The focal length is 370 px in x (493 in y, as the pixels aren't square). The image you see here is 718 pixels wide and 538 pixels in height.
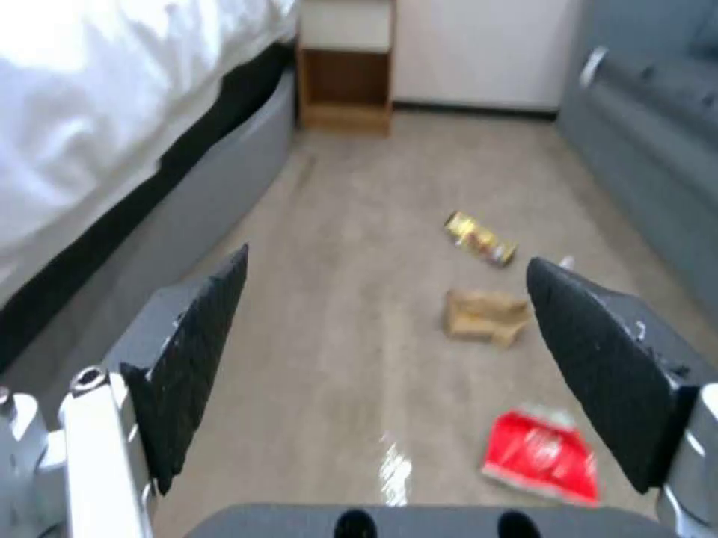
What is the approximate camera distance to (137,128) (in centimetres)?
59.5

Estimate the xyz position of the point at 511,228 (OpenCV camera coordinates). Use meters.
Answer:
(0.478, -0.094, 1.132)

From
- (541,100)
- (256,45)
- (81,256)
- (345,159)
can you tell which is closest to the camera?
(81,256)

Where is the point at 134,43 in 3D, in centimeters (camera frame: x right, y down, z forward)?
(-36.2, -27.4, 58.5)

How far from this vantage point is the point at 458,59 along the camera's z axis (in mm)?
1753

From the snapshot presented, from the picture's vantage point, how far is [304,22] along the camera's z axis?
4.766 ft

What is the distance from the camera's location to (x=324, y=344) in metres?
0.777

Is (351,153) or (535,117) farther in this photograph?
(535,117)

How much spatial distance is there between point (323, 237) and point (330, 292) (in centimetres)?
19.6

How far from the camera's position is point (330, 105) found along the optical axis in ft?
5.561

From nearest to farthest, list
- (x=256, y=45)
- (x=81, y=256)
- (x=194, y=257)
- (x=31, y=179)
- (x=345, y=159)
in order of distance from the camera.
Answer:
(x=31, y=179), (x=81, y=256), (x=194, y=257), (x=256, y=45), (x=345, y=159)

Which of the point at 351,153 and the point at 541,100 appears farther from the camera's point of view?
the point at 541,100

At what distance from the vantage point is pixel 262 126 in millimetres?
1164

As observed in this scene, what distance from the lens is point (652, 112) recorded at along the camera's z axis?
1.050m

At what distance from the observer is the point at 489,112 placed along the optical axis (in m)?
1.839

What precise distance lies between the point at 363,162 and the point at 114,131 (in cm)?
97.8

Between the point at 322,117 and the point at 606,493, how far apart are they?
1421 mm

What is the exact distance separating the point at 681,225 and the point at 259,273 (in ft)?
3.566

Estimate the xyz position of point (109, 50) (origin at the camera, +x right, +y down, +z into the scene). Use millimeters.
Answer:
(-370, -244, 537)

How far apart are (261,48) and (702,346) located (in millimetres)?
1314

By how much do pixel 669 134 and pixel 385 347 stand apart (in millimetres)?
904

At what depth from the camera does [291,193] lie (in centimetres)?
123.2

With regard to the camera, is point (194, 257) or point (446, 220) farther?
point (446, 220)
